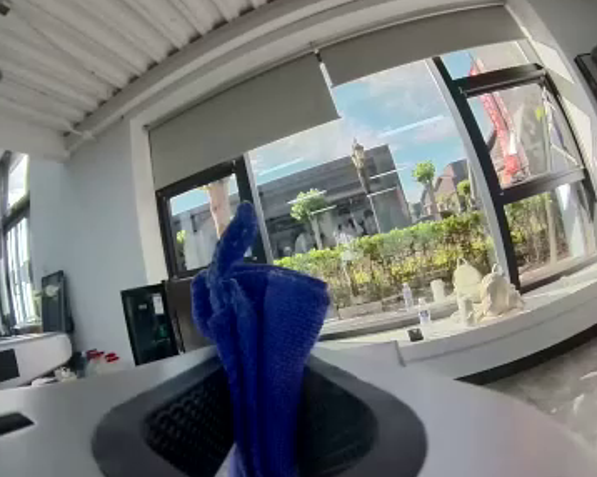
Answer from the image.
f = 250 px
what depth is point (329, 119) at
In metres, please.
~1.72m.
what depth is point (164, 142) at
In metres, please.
~2.07m.
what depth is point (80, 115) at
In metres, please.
~1.90m.
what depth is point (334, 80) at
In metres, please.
~1.71m.
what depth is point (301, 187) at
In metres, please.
~1.99m.
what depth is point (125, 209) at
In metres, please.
~1.91m.
